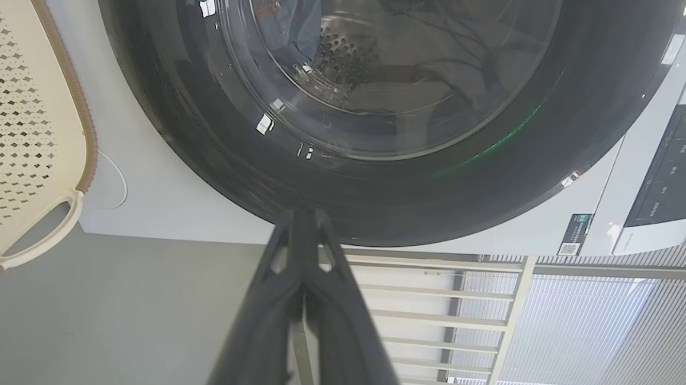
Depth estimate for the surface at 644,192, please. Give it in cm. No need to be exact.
40 cm
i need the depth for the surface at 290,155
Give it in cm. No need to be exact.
40 cm
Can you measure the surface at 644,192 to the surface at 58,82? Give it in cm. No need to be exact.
60 cm
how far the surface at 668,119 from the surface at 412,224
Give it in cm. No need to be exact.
24 cm
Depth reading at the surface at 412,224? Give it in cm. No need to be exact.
41 cm
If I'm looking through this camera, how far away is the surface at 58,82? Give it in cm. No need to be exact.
38 cm
